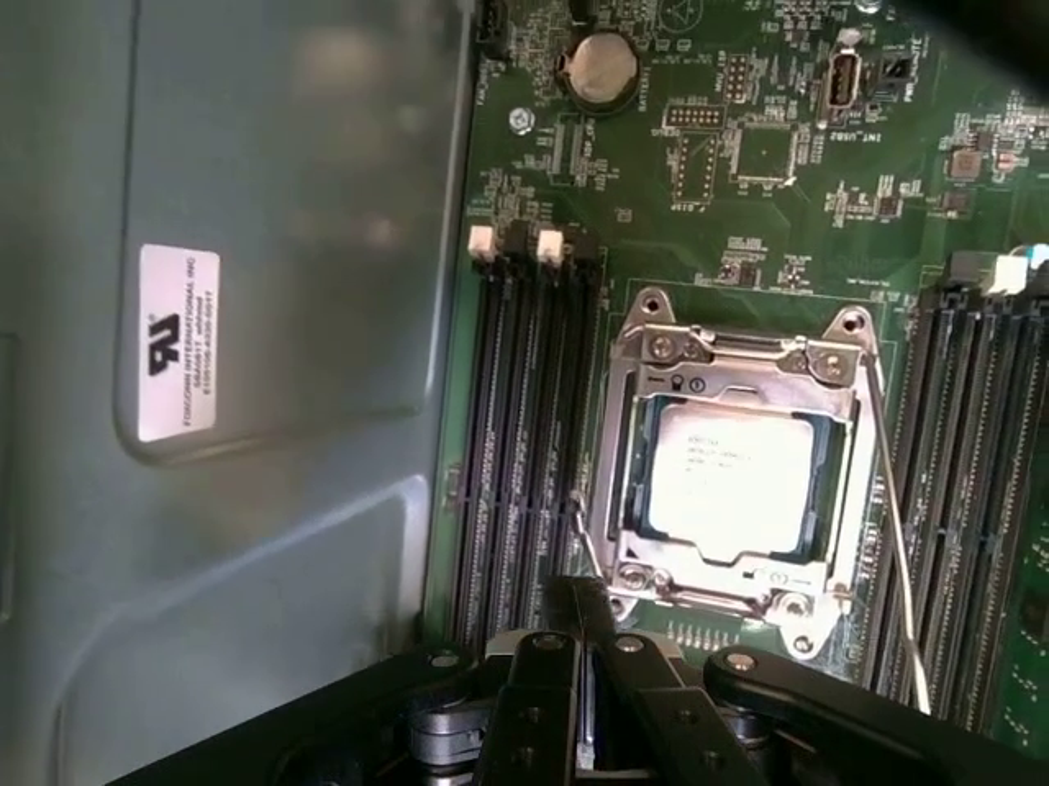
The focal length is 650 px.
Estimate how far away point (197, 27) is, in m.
0.098
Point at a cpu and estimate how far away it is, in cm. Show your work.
Location: (731, 475)
Opposite edges: (650, 475), (808, 497)
Size in the image = √((808 − 650)² + (497 − 475)²) = 160 px
Actual size ≈ 4.4 cm
Depth = focal length × actual size / size in the image = 650 × 4.4 / 160 = 17.9 cm
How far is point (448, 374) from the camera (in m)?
0.210
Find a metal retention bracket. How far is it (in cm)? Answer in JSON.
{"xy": [656, 352], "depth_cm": 18.8}
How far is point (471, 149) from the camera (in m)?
0.205
